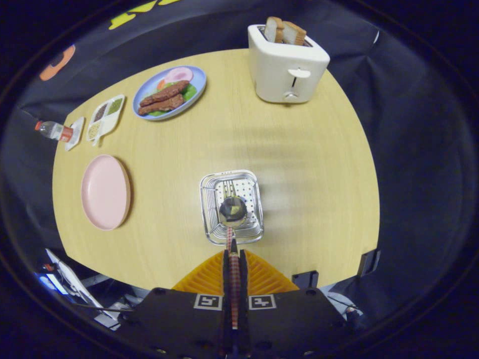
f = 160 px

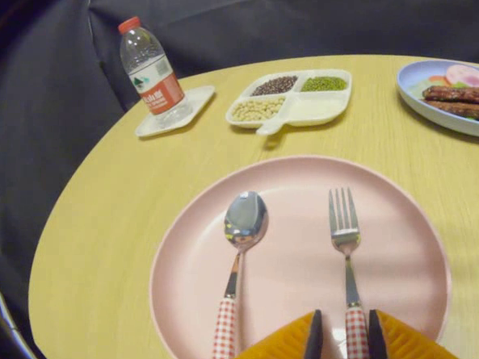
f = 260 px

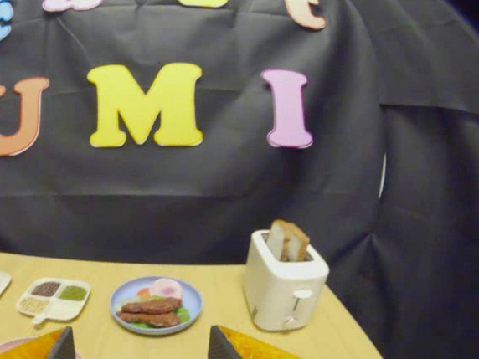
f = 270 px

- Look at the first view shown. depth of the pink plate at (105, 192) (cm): 31.1
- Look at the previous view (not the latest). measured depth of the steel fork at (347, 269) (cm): 15.5
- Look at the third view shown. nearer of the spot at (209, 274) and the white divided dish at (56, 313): white divided dish at (56, 313)
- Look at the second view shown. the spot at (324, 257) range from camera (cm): 17.1
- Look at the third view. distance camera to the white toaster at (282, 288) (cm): 45.6
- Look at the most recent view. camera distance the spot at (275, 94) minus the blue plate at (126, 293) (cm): 33.4
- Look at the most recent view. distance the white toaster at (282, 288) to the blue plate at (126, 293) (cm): 36.3
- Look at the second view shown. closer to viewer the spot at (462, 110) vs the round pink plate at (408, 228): round pink plate at (408, 228)
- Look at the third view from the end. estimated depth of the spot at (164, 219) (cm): 30.4
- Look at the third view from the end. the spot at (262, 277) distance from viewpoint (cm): 8.9
